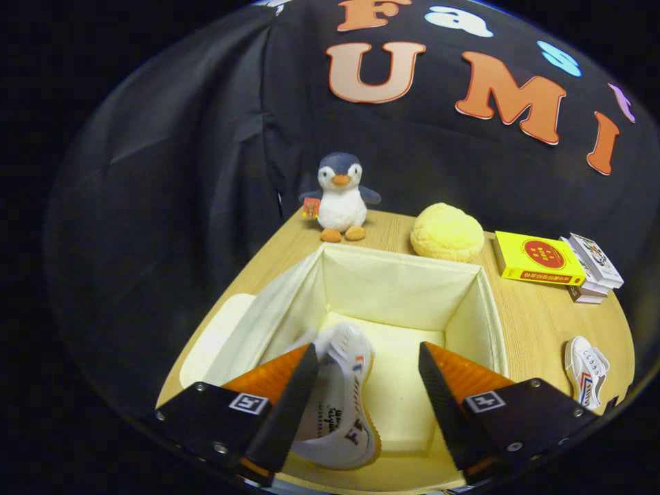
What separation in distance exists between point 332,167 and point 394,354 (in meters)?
0.411

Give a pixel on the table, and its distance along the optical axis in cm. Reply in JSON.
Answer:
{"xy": [539, 323], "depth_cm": 28.2}

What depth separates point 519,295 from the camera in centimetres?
35.8

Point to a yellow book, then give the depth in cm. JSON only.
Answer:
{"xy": [537, 258], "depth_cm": 37.7}

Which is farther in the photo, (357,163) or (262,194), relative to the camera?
(262,194)

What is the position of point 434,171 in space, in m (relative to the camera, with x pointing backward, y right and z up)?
(-0.625, 0.323, 0.284)

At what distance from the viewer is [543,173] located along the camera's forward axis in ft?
1.430

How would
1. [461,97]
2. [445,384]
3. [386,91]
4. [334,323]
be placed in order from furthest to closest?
[386,91], [461,97], [334,323], [445,384]

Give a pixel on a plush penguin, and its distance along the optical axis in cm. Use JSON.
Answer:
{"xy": [341, 196], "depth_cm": 48.9}

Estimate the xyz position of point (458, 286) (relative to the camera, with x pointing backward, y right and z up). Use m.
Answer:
(-0.225, 0.146, -0.051)

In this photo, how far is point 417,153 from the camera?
61.7 centimetres

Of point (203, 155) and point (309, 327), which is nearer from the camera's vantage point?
point (309, 327)

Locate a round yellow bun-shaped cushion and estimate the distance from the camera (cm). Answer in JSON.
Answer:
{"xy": [447, 232], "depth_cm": 39.5}

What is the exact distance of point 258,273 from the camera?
1.455ft

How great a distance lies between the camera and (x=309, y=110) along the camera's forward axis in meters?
0.674

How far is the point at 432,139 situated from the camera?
0.568 m

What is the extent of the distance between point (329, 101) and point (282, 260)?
2.067ft

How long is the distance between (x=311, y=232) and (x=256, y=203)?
1.376ft

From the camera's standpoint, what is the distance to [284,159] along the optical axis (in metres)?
0.814

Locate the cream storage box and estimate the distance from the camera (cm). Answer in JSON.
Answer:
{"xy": [401, 282], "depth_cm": 25.2}

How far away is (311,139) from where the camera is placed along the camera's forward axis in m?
0.755

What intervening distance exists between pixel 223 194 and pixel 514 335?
0.961 metres
